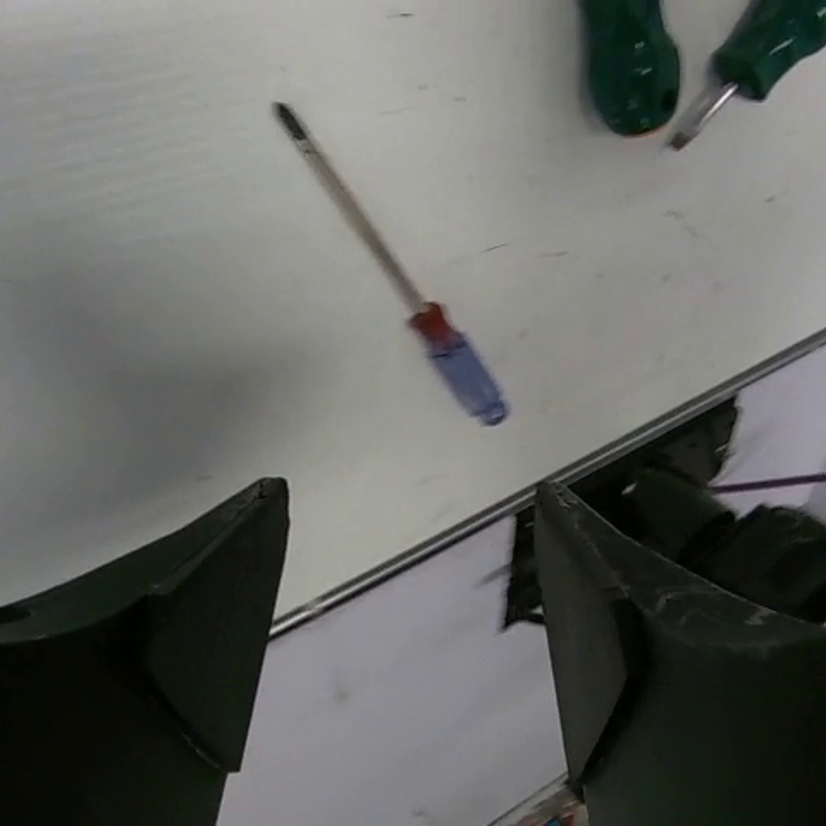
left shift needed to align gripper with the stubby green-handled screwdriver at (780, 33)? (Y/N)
N
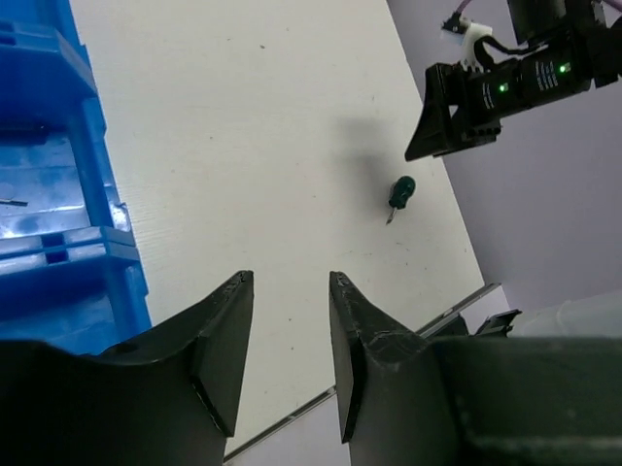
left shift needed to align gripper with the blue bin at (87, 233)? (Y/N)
Y
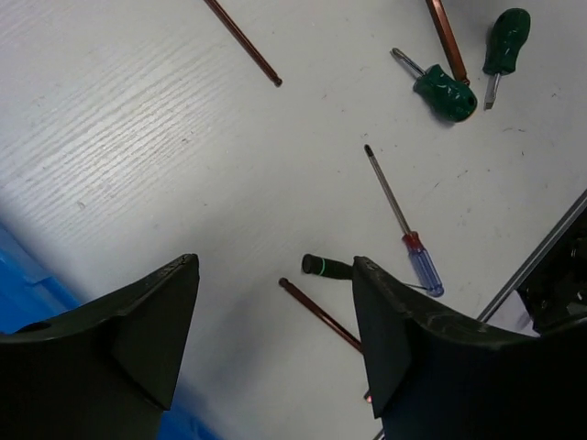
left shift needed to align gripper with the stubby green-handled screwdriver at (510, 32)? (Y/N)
N
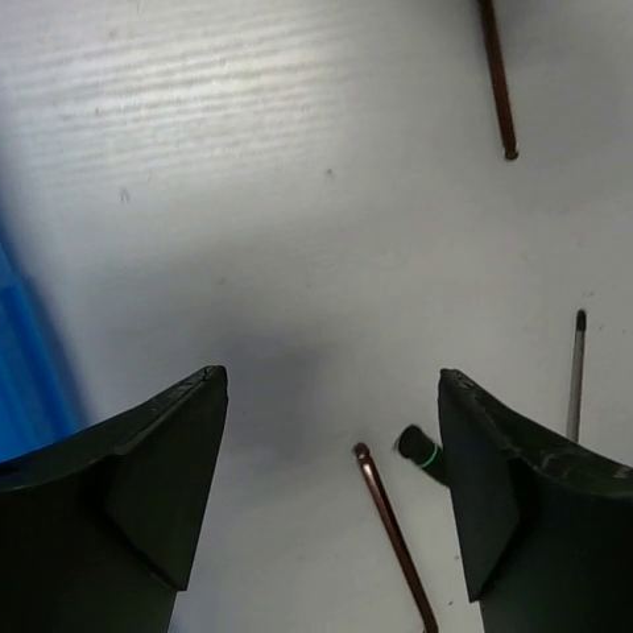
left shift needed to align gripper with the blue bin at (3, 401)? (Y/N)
Y
